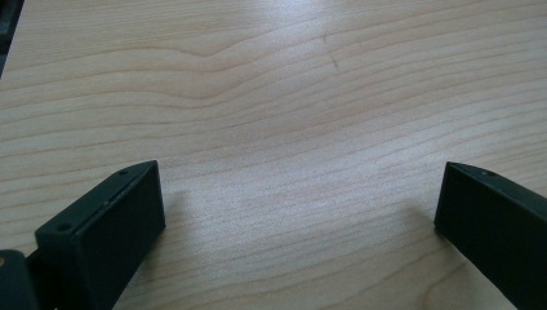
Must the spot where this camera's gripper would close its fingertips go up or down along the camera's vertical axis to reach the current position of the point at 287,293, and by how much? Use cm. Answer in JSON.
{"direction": "down", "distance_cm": 3.7}

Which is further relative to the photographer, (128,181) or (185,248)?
(185,248)

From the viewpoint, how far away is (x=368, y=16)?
0.145m

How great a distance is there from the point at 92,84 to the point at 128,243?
0.295ft

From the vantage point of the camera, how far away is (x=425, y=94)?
0.123 meters

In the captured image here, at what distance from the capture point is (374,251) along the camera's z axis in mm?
95

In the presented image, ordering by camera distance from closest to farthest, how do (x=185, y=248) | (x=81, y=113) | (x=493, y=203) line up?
(x=493, y=203)
(x=185, y=248)
(x=81, y=113)

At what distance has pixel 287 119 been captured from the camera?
117mm

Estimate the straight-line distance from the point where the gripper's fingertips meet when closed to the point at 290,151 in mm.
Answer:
10

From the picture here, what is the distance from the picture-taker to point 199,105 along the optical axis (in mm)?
120

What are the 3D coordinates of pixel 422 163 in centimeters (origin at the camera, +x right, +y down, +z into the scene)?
(5.8, 0.3, 10.9)

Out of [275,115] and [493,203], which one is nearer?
[493,203]

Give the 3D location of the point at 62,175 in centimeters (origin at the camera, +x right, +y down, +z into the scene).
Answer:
(-8.0, 0.8, 10.6)

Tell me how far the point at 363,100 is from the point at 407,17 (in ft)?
0.201

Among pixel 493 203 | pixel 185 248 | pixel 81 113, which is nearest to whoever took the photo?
pixel 493 203

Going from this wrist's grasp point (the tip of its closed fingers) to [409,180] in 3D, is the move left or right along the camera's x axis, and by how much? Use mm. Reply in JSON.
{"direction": "right", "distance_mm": 42}

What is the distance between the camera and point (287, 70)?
0.129m

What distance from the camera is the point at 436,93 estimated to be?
12.4cm

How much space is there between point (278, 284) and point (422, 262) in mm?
49

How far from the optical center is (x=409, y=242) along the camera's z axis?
0.314 feet

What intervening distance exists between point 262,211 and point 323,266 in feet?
0.091

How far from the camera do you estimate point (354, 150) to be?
11.1 cm

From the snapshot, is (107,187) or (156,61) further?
(156,61)

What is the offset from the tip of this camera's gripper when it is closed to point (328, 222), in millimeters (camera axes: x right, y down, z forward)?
(10, 16, -15)

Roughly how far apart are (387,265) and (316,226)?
0.086 feet

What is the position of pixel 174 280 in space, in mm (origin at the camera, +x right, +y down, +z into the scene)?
(-32, 41, 91)

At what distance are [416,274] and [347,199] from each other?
0.106 ft
